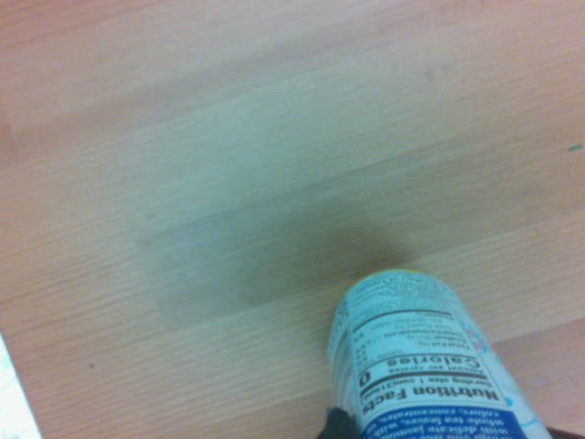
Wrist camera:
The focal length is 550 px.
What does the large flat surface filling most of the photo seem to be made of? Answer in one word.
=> Wood
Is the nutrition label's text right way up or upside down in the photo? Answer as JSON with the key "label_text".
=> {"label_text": "upside down"}
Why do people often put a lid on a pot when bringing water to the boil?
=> A lid keeps heat and steam in, so the water boils sooner.
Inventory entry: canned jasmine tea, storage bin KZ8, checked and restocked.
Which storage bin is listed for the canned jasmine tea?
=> The canned jasmine tea is listed in storage bin KZ8.
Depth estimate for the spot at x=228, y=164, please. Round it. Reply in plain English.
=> 22 centimeters or so.
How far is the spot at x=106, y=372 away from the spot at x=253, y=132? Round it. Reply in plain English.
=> ~12 centimeters
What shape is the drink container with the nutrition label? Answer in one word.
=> Cylinder
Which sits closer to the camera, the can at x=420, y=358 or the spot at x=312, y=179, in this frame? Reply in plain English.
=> The can at x=420, y=358 is nearer the lens.
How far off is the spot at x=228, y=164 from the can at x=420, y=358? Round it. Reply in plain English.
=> Straight line: 11 centimeters.
